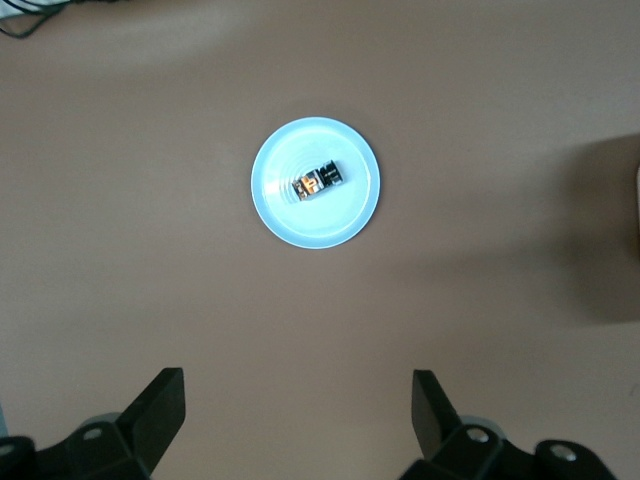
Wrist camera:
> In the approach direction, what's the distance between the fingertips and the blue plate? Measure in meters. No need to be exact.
0.41 meters
